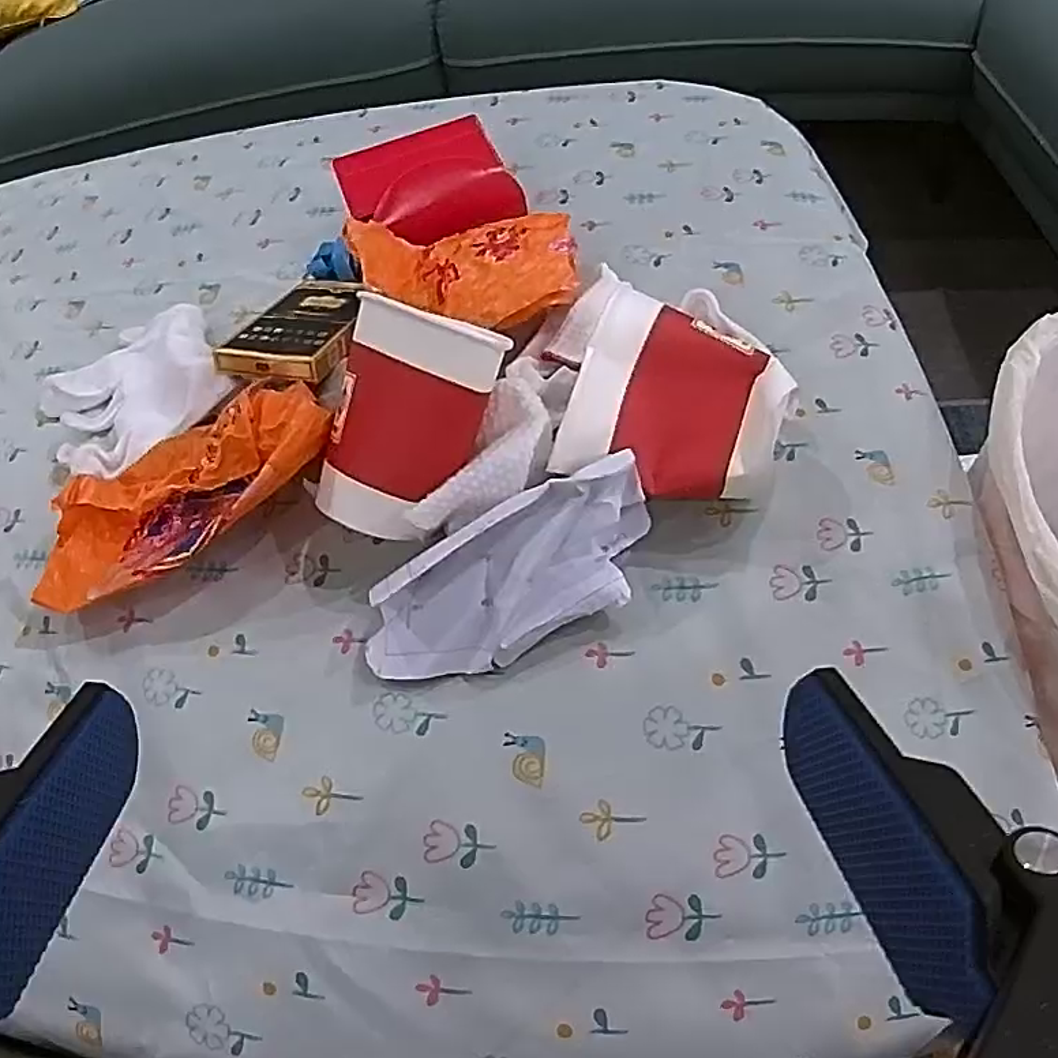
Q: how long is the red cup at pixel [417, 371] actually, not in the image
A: 0.086 metres.
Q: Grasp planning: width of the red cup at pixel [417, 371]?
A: 0.052 metres.
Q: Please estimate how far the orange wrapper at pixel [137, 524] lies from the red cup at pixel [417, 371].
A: 0.152 metres.
